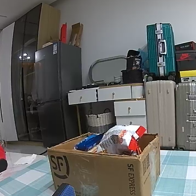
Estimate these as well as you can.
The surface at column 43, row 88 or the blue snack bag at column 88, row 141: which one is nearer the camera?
It's the blue snack bag at column 88, row 141.
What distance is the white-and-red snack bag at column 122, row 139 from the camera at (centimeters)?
Maybe 28.2 centimeters.
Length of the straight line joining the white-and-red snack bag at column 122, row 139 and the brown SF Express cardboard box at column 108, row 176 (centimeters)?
Estimated: 7.1 centimeters.
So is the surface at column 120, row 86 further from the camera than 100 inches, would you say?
Nope
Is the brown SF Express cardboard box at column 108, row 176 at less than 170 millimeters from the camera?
Nope
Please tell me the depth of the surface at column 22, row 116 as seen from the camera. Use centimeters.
282.1 centimeters, roughly.
